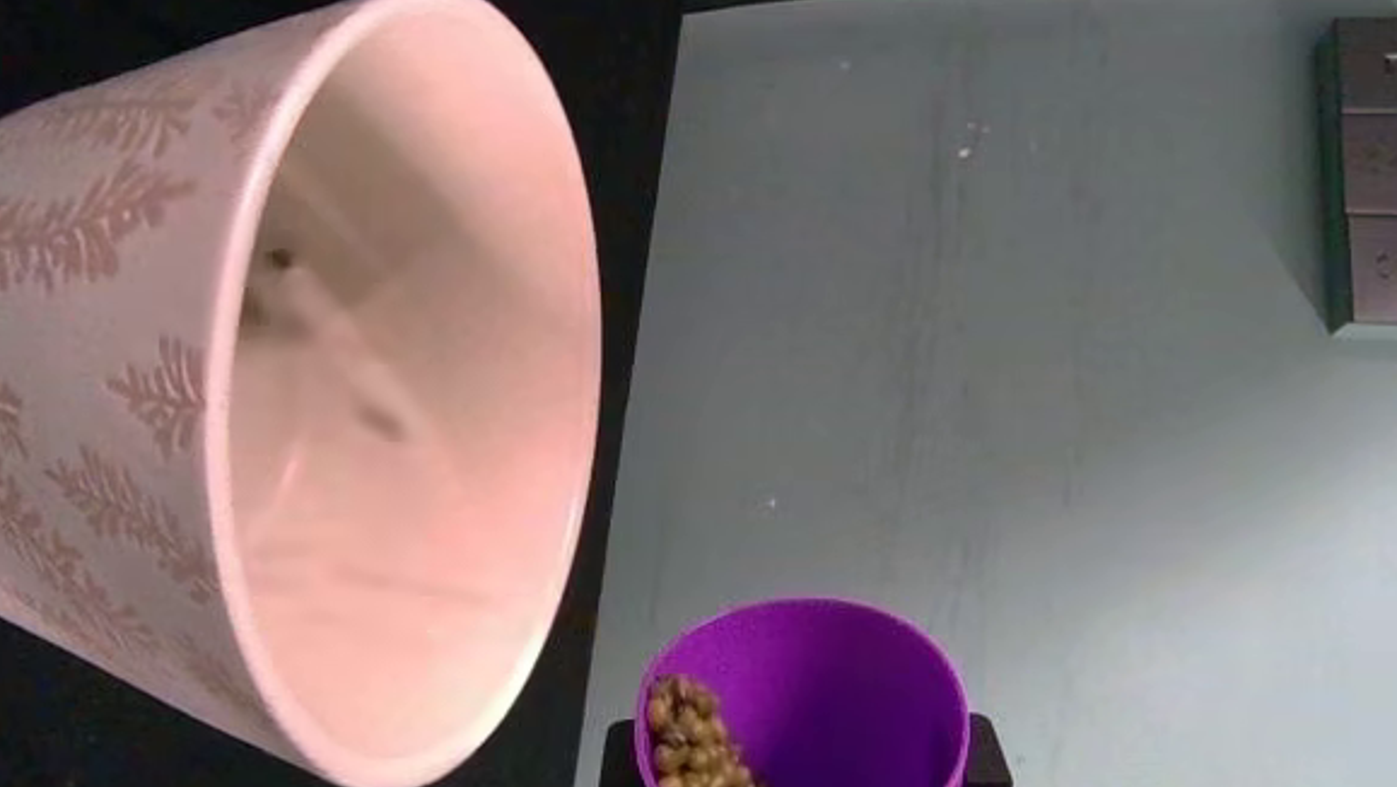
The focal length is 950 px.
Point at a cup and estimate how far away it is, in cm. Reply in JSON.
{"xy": [283, 312], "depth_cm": 21.4}
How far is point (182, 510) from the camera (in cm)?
10.8
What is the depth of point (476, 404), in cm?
22.6
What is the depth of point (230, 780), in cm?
22.3
